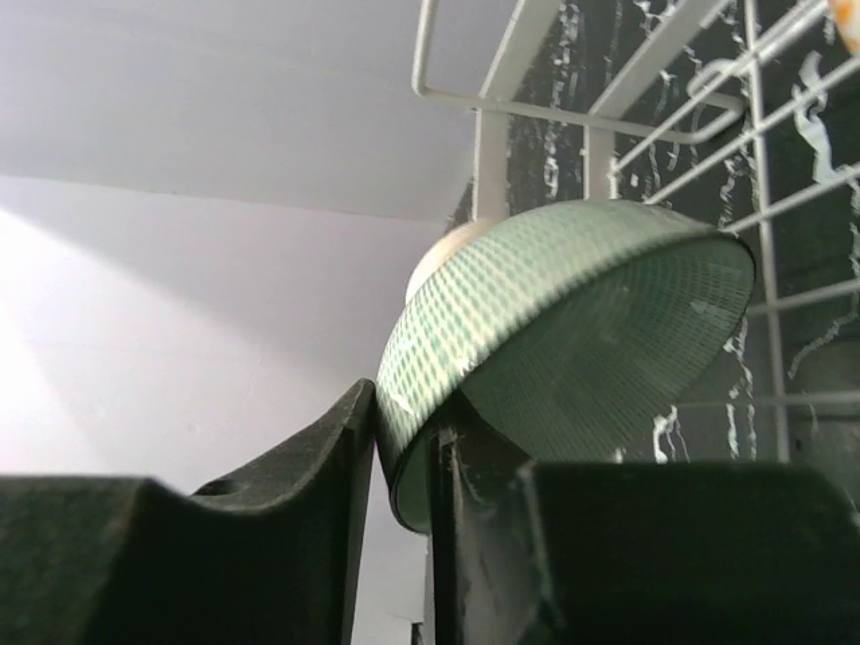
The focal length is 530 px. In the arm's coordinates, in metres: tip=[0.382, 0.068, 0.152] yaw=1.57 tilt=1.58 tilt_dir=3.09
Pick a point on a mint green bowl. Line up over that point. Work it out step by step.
Mint green bowl: at (574, 319)
Where the gripper would land: (830, 426)
Gap right in the picture: about 0.008 m (measured in the arm's xy plane; from this camera angle, the point appears left of the landing spot)
Gap up in the picture: about 0.027 m
Picture right, in the arm's axes = (cos(yaw), sin(yaw)) = (cos(1.57), sin(1.57)) = (0.001, 1.000)
Picture up, in the arm's axes = (-sin(yaw), cos(yaw)) = (-1.000, 0.001)
Move = gap right * picture right + gap up * picture up = 0.008 * (0.001, 1.000) + 0.027 * (-1.000, 0.001) = (-0.027, 0.008) m
New position = tip + move = (0.382, 0.068) + (-0.027, 0.008) = (0.355, 0.076) m
Length of the move = sqrt((-0.027)^2 + 0.008^2) = 0.028 m
Lined up already (within 0.02 m)? 0.028 >= 0.02, so no
